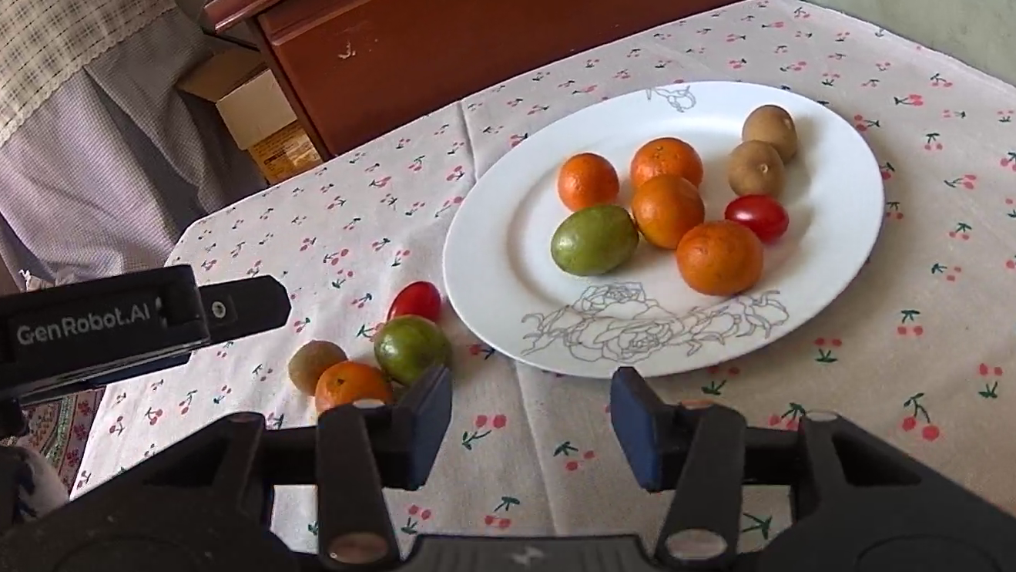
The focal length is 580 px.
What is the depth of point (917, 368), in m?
0.15
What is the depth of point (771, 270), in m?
0.20
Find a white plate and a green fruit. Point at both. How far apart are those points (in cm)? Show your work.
White plate: pixel (548, 318), depth ~ 22.2 cm
Green fruit: pixel (595, 238), depth ~ 23.0 cm
Difference across the image ~ 3.7 cm
Depth difference = 23.0 - 22.2 = 0.8 cm
Straight-line distance = sqrt(difference across the image**2 + depth difference**2) = sqrt(3.7**2 + 0.8**2) = 3.8 cm
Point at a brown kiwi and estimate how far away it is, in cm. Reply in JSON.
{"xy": [771, 123], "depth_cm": 23.9}
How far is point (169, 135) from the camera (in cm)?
55.2
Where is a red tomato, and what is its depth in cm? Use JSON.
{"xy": [762, 214], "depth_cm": 20.7}
